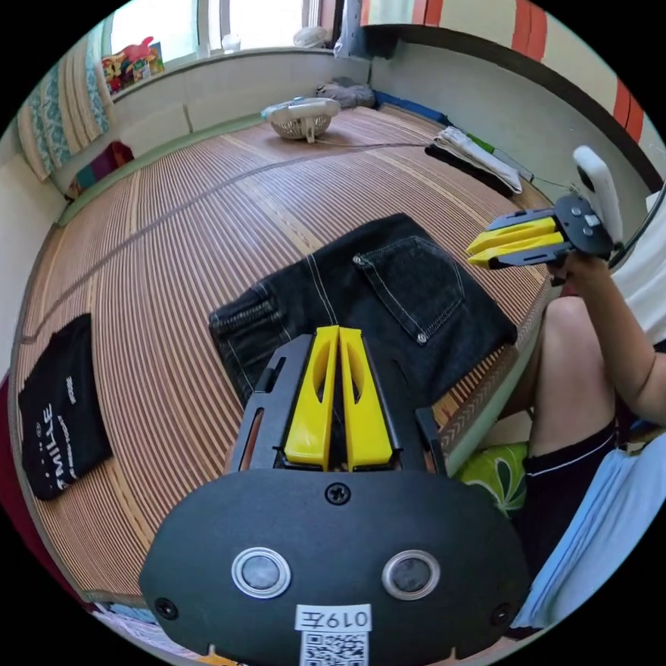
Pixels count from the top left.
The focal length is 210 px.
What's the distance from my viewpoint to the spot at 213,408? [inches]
~9.8in

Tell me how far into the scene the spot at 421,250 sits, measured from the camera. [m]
~0.332m

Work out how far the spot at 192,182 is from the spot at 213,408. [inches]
~27.7in

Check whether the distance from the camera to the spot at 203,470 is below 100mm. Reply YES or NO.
NO

